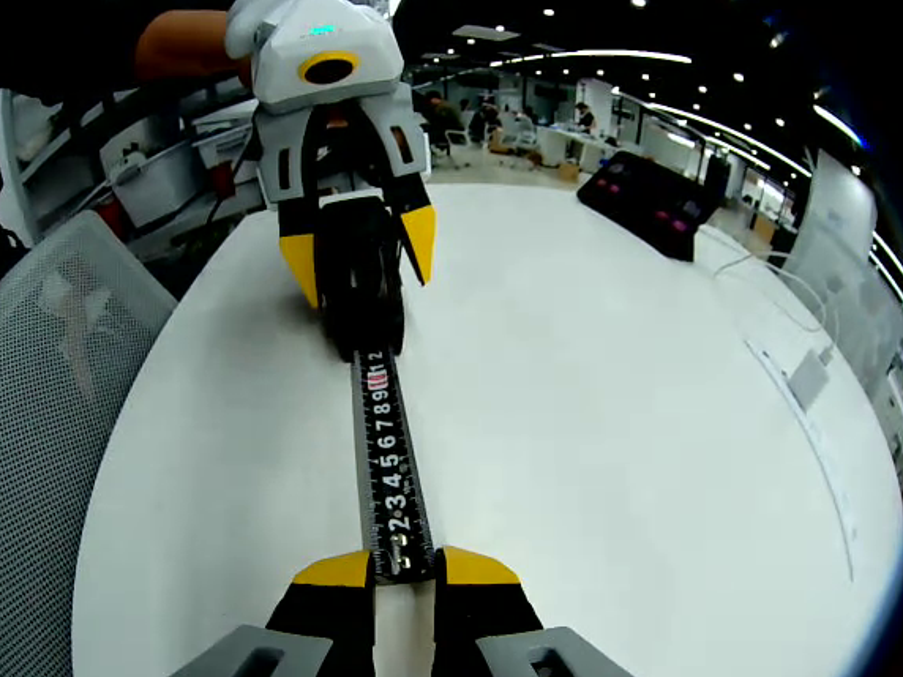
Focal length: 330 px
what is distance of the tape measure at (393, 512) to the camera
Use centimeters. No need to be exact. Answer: 13
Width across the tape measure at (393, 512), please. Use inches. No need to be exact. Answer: 1
